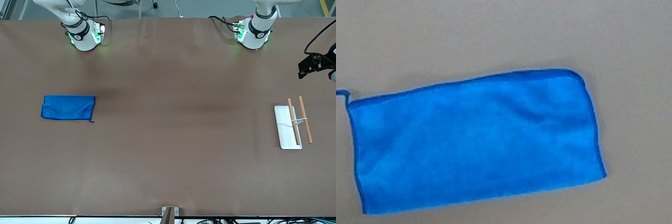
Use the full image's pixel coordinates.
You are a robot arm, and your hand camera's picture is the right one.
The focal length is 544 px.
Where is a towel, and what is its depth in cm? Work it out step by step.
Location: (475, 140)
Endpoints: (353, 153), (597, 121)
Apparent span = sqrt((597 - 353)^2 + (153 - 121)^2) = 246 px
True span: about 29.6 cm
Depth = focal length * true span / apparent span = 544 * 29.6 / 246 = 65.5 cm
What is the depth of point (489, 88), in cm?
64.6
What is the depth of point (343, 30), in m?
0.647
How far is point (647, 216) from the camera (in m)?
0.662
